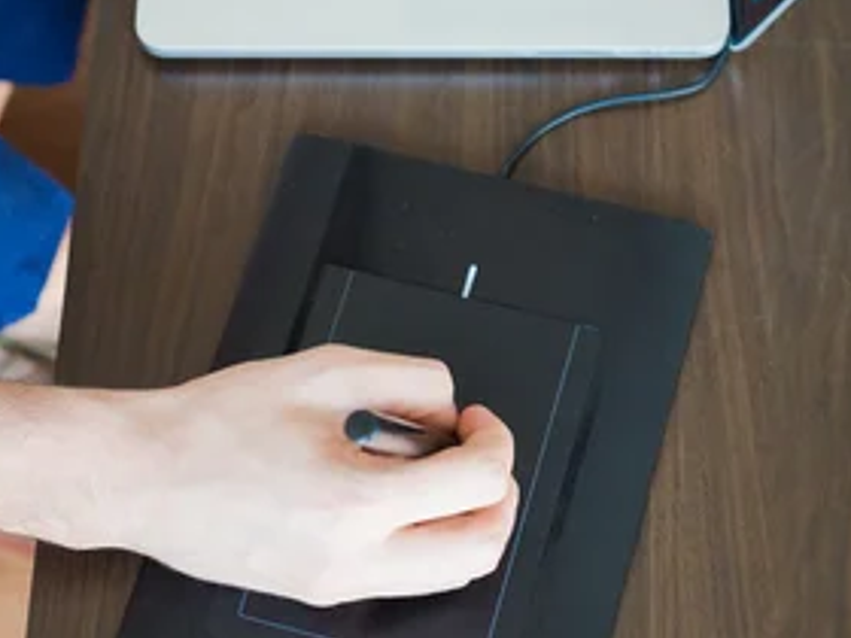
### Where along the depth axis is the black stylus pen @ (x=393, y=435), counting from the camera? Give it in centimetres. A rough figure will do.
~124 centimeters

